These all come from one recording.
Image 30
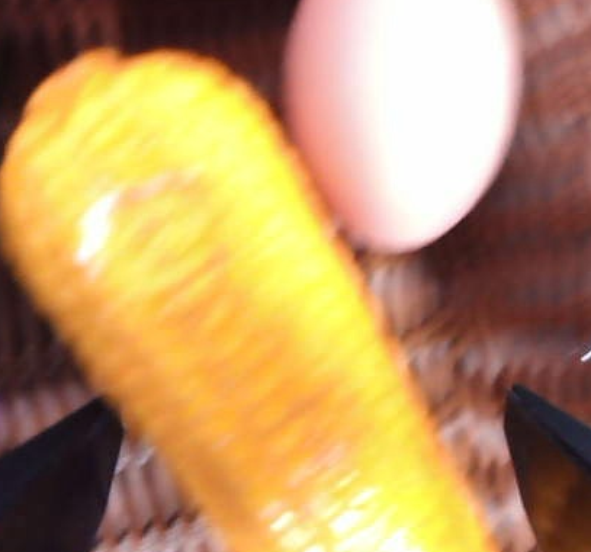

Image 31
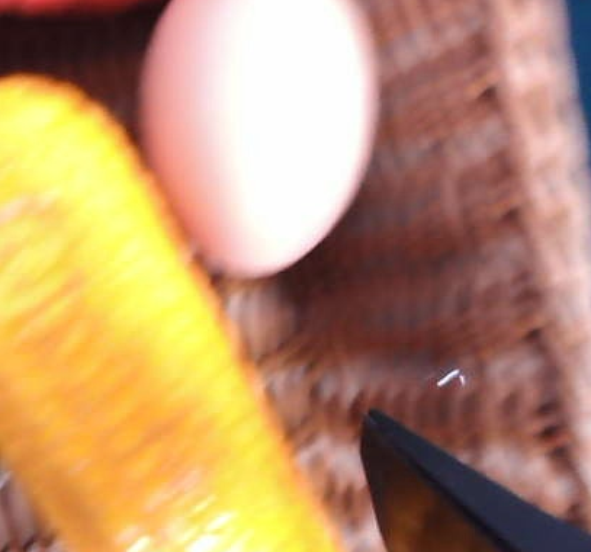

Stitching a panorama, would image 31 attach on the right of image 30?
Yes.
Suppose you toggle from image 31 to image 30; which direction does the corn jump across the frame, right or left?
Right.
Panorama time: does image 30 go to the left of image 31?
Yes.
